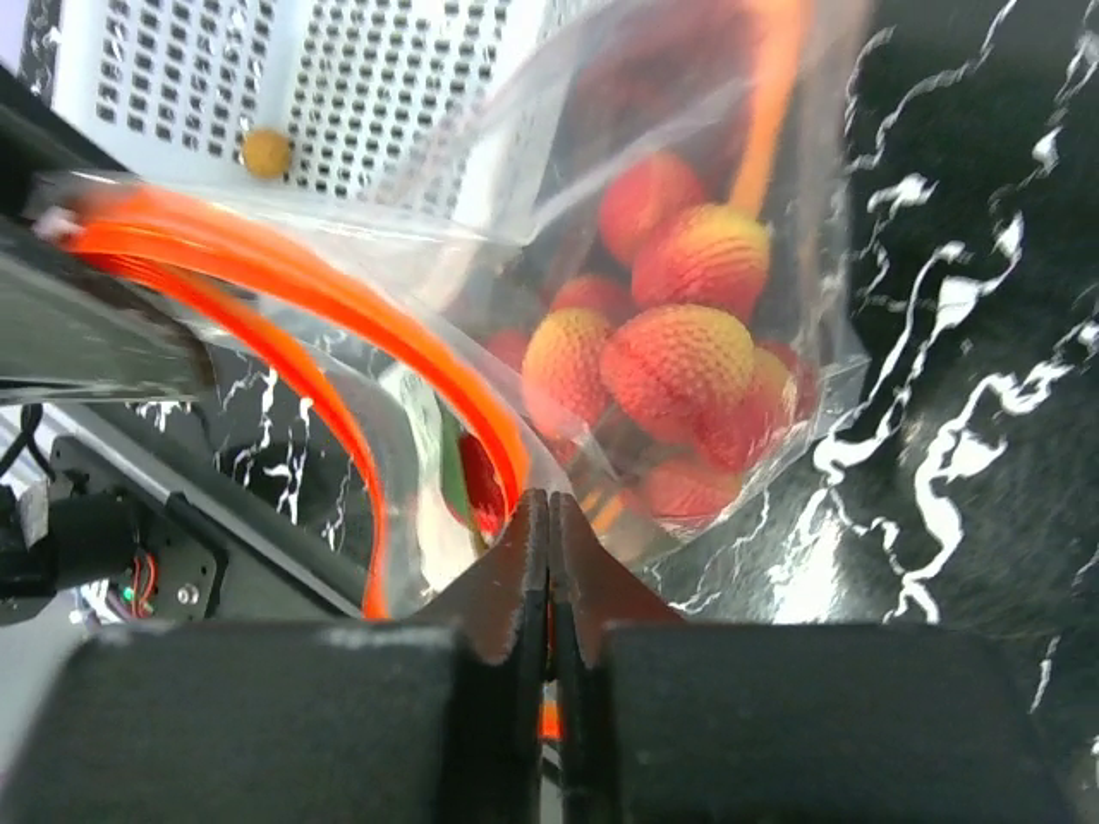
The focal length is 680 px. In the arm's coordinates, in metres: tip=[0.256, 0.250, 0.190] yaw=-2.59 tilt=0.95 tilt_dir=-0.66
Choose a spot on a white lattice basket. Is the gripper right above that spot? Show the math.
White lattice basket: at (165, 81)
Where the gripper would land: (723, 458)
Gap right in the image ≈ -0.281 m
Gap up in the image ≈ 0.202 m
Image right, in the arm's axes = (cos(yaw), sin(yaw)) = (cos(-2.59), sin(-2.59)) = (-0.852, -0.524)
Image up, in the arm's axes = (-sin(yaw), cos(yaw)) = (0.524, -0.852)
Move = gap right × image right + gap up × image up = -0.281 × (-0.852, -0.524) + 0.202 × (0.524, -0.852) = (0.345, -0.025) m
Target = tip + move = (0.256, 0.250) + (0.345, -0.025) = (0.601, 0.225) m
Distance to move = √(0.345² + (-0.025)²) = 0.346 m
Lined up (within 0.02 m)? 0.346 ≥ 0.02, so no
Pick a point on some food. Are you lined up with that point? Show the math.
Food: at (567, 395)
Where the gripper would land: (723, 458)
Gap right in the image ≈ -0.015 m
Gap up in the image ≈ 0.027 m
Image right, in the arm's axes = (cos(yaw), sin(yaw)) = (cos(-2.59), sin(-2.59)) = (-0.852, -0.524)
Image up, in the arm's axes = (-sin(yaw), cos(yaw)) = (0.524, -0.852)
Move = gap right × image right + gap up × image up = -0.015 × (-0.852, -0.524) + 0.027 × (0.524, -0.852) = (0.027, -0.015) m
Target = tip + move = (0.256, 0.250) + (0.027, -0.015) = (0.283, 0.235) m
Distance to move = √(0.027² + (-0.015)²) = 0.031 m
Lined up (within 0.02 m)? 0.031 ≥ 0.02, so no
